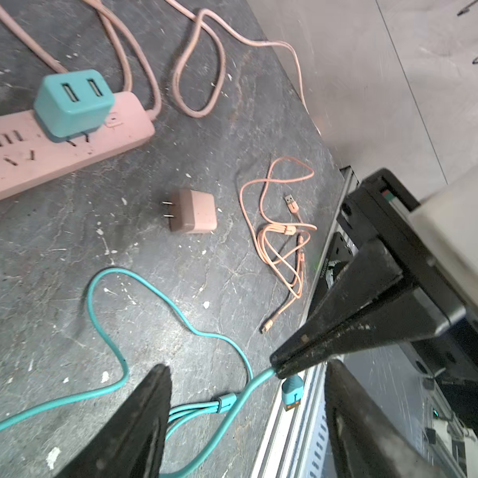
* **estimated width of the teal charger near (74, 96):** 54 millimetres
